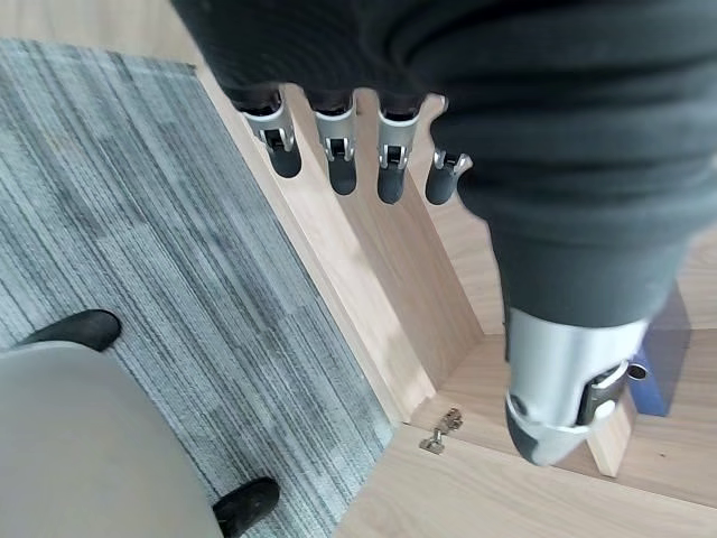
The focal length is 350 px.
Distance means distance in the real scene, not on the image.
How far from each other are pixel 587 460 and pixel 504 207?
1.794 feet

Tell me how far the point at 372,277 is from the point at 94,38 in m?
0.553

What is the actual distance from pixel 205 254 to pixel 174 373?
0.198 m

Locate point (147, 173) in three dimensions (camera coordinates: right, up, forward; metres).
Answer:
(-0.352, 0.181, 0.562)

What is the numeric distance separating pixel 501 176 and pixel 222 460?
644 mm

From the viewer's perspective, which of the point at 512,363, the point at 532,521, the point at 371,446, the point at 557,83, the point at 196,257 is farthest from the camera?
the point at 371,446

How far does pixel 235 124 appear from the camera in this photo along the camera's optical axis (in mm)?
624

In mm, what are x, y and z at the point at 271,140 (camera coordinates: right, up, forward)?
(-40, 62, 148)

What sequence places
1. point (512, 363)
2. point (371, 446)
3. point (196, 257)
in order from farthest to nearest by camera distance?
1. point (371, 446)
2. point (196, 257)
3. point (512, 363)

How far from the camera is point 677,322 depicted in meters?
0.538

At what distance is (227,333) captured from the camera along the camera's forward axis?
0.597 meters

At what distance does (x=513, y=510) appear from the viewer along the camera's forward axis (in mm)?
463

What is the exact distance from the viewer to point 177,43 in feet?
1.735

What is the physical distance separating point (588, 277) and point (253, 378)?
0.628 meters

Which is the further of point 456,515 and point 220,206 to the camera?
point 220,206

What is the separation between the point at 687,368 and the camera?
510 millimetres

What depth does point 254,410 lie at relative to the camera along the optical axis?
60.4 cm

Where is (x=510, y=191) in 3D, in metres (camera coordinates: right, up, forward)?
(0.020, 0.014, 0.050)

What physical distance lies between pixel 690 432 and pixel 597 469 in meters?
0.120

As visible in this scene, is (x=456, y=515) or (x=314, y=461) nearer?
(x=456, y=515)

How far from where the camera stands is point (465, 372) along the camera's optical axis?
2.527 feet

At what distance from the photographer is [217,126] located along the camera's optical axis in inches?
25.16

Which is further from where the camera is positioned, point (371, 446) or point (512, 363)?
point (371, 446)
